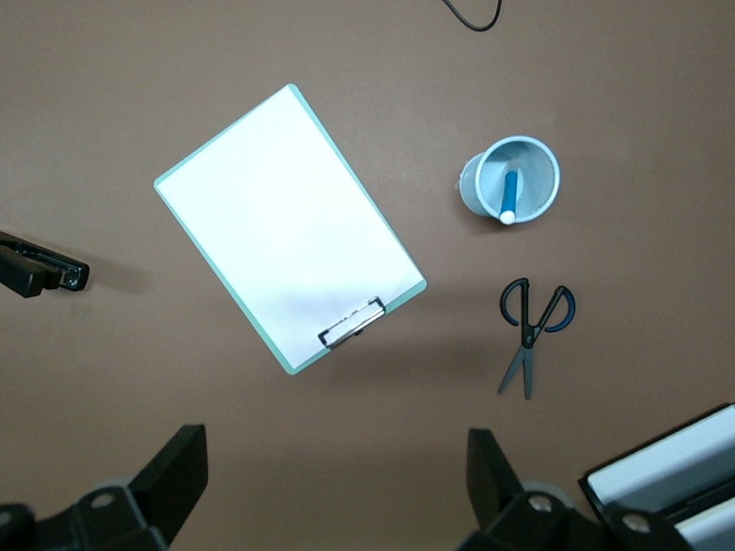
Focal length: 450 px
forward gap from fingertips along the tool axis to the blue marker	36 cm
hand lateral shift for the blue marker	right 18 cm
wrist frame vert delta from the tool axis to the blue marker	up 13 cm
